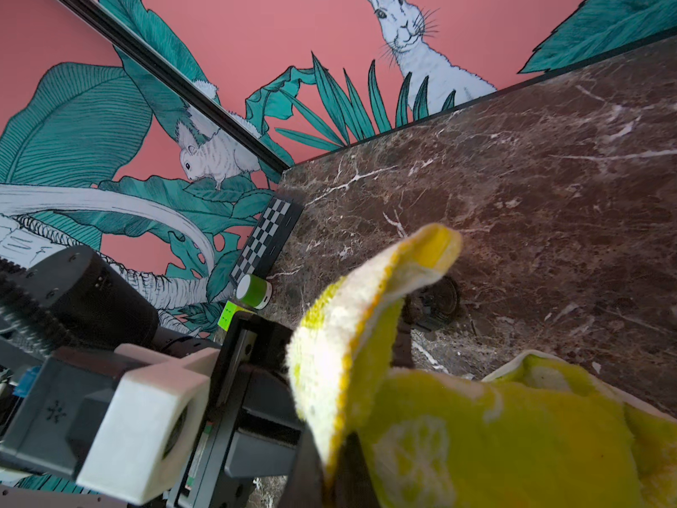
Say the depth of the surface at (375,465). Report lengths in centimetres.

9.3

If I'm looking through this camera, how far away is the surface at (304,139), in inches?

29.3

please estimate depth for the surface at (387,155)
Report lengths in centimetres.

54.6

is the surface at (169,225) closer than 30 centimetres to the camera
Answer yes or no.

No

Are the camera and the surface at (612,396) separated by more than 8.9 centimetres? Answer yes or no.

Yes

